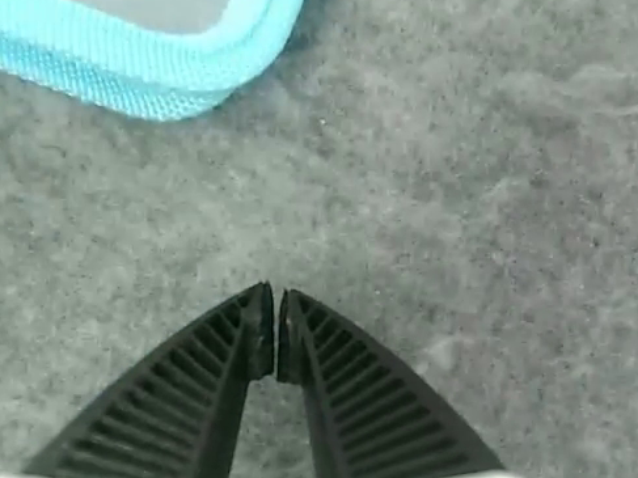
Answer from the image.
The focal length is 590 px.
Operator: What is the depth value of pixel x=527, y=239? (Unit: inches)
Robot: 5.8 in or so.
Operator: Tell me the distance between pixel x=347, y=198 and pixel x=440, y=242. (Unit: inches)
Robot: They're about 1.0 in apart.
Operator: What's the 3D distance pixel x=338, y=127 to pixel x=187, y=178? (Unit: inches)
Robot: Just about 1.5 in.
Operator: Would you say pixel x=601, y=440 sits under 3 in away from the camera? (yes/no)
Robot: No
Operator: I want to know how far pixel x=187, y=178 is from the camera. (Unit: inches)
Robot: Roughly 5.4 in from the viewpoint.
Operator: What's the distance from my viewpoint to pixel x=469, y=164? (Unit: inches)
Robot: Pixel x=469, y=164 sits about 5.8 in away.
Operator: what is distance between pixel x=469, y=164 and pixel x=527, y=239
(Unit: inches)
Robot: Roughly 0.9 in in a straight line.
Operator: Report the depth value at pixel x=338, y=127. (Unit: inches)
Robot: Depth: 5.6 in.
